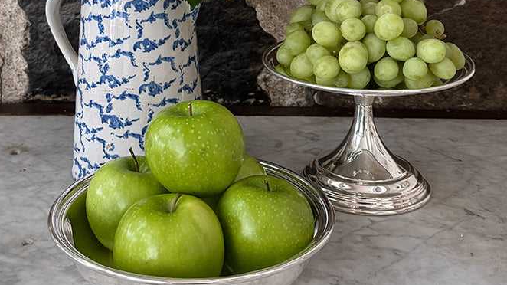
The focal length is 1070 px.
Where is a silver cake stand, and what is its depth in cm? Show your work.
Pixel: (367, 154)
Edge pixels: (279, 42), (391, 212)
Size in the image = sqrt((391 - 279)^2 + (212 - 42)^2) = 204 px
True size: about 18.7 cm
Depth = focal length * true size / size in the image = 1070 * 18.7 / 204 = 98.1 cm
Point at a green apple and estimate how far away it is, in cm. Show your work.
Pixel: (170, 238)
Edge pixels: (116, 236), (224, 241)
Size in the image = sqrt((224 - 116)^2 + (241 - 236)^2) = 108 px
True size: about 8.0 cm
Depth = focal length * true size / size in the image = 1070 * 8.0 / 108 = 79.3 cm
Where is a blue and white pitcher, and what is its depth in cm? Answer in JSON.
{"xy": [125, 61], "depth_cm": 95.0}
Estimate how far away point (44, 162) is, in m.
1.051
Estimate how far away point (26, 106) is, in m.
1.201
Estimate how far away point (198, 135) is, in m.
0.835
